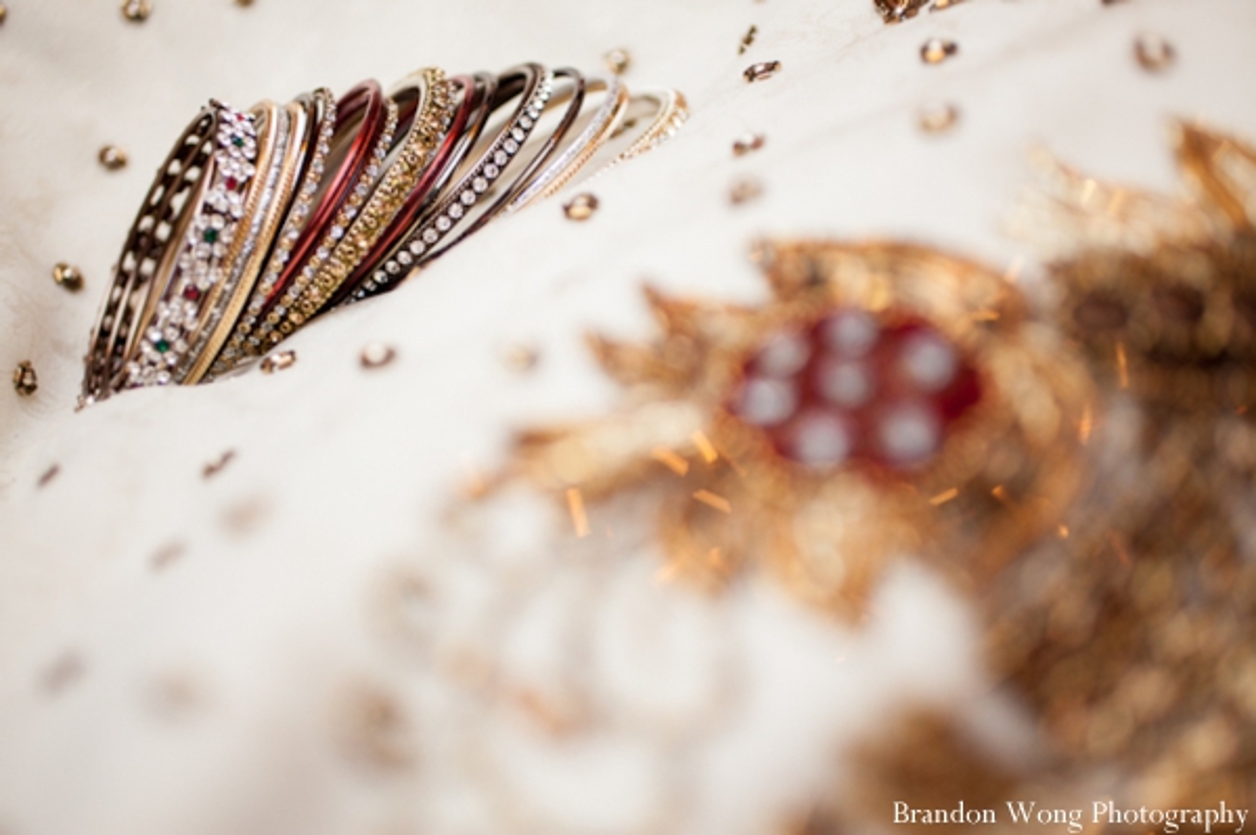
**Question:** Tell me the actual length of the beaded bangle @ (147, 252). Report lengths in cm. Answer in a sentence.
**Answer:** It measures roughly 7 cm.

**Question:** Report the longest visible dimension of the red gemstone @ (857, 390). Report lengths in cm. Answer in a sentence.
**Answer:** It's about 3 cm long.

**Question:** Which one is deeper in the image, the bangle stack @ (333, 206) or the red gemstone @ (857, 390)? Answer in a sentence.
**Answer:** The bangle stack is more distant.

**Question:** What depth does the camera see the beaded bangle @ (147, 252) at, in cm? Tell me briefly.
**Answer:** Close to 23 cm.

